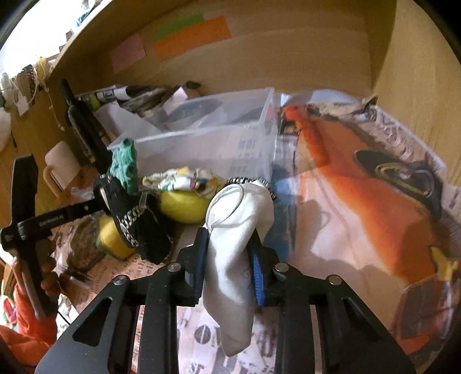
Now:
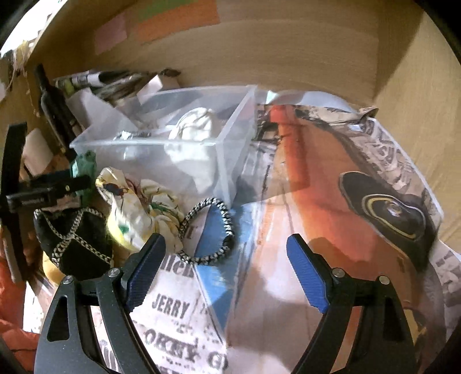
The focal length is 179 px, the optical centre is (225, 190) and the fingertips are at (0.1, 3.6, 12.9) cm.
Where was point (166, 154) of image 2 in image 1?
[208, 144]
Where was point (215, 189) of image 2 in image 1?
[256, 168]
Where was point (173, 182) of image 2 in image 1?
[215, 169]
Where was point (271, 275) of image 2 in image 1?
[316, 224]
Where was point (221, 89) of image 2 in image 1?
[241, 94]
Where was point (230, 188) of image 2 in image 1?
[269, 166]
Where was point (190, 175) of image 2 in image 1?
[233, 159]
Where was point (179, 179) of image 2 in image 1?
[222, 166]
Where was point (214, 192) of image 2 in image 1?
[255, 172]
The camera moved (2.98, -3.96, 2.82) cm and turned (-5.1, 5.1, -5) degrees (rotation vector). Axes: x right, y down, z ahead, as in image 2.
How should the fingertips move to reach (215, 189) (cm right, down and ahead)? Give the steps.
Same point in image 1: (256, 168)
Lens distortion: small
With the camera's turn undone = (256, 168) rotated by (5.1, -5.1, 5) degrees = (243, 154)
Shift in y = 154 - 189 = -35 px
Pixels from centre = 154 - 190 = -36 px
Depth = (focal length · move down - pixels from centre · move ahead) / shift = (179 · (-3.96) - (-36) · 2.82) / (-35) = (-708.84 - (-101.52)) / (-35) = -607.32 / (-35) = 17.4 cm
Right of the camera = (x - centre x) · depth / focal length = (215 - 225) · 17.4 / 179 = -1.0 cm
Down from the camera = (y - centre y) · depth / focal length = (189 - 190) · 17.4 / 179 = -0.1 cm
Offset = (right, down, depth) - fingertips = (-1.0, -0.1, 17.4) - (0.1, 3.6, 12.9) = (-1.1, -3.7, 4.5) cm
Between the fingers? no
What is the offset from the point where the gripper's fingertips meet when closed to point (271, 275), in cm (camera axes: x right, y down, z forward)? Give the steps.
Same point in image 1: (316, 224)
Lens distortion: noticeable, but triangulation still works here
With the camera's turn undone = (316, 224) rotated by (5.1, -5.1, 5) degrees = (293, 213)
Shift in y = 213 - 275 = -62 px
Pixels from centre = 213 - 190 = 23 px
Depth = (focal length · move down - pixels from centre · move ahead) / shift = (179 · (-3.96) - 23 · 2.82) / (-62) = (-708.84 - 64.86) / (-62) = -773.7 / (-62) = 12.5 cm
Right of the camera ≈ 3.6 cm
Down from the camera ≈ 6.6 cm
Offset = (right, down, depth) - fingertips = (3.6, 6.6, 12.5) - (0.1, 3.6, 12.9) = (3.5, 3.0, -0.4) cm
Between the fingers? no
